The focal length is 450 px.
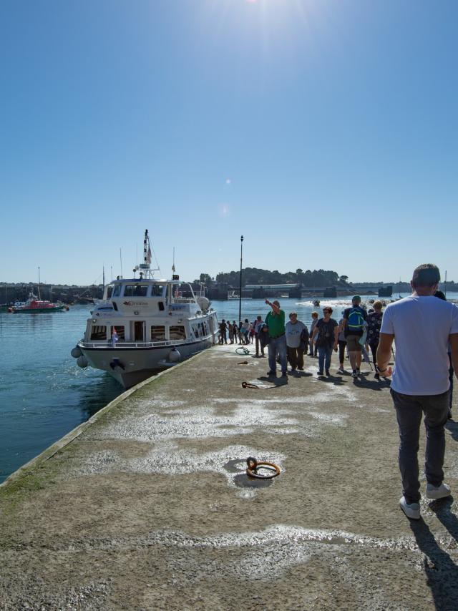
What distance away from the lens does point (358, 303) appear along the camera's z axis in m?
11.5

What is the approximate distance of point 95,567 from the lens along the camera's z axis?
3246 millimetres

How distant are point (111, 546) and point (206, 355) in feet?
47.6

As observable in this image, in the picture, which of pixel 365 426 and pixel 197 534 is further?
pixel 365 426

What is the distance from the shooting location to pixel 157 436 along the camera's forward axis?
21.4ft

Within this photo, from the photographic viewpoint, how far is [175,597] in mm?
2930

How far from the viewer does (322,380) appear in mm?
11367

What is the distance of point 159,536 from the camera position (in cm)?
367

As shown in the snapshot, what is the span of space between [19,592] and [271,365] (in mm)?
9304

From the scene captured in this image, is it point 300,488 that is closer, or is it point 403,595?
point 403,595

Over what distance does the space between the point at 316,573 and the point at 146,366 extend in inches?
654

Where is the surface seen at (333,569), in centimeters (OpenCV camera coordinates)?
(74, 187, 321)

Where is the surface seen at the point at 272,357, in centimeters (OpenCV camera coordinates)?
(114, 137, 1192)

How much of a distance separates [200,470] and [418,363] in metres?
2.72

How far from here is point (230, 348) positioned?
22984mm

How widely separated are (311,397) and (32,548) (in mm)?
6519

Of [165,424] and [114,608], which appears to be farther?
[165,424]

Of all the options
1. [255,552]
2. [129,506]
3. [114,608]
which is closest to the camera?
[114,608]

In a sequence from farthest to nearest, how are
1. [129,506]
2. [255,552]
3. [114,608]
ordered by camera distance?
[129,506] → [255,552] → [114,608]

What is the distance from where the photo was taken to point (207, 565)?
325cm

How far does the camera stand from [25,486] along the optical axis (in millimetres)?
4676

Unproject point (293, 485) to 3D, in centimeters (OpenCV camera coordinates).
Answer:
(67, 188, 472)

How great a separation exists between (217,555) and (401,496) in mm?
1969
